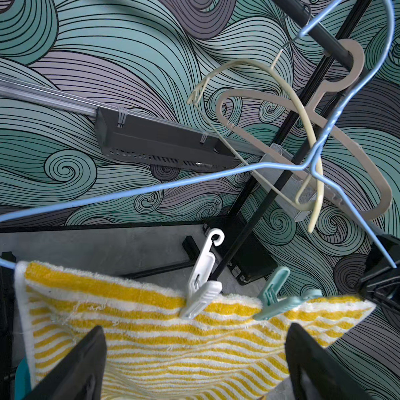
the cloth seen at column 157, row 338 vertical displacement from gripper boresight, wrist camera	8 centimeters down.
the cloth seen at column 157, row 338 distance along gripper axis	5 centimeters.
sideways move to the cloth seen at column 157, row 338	3 centimeters left.
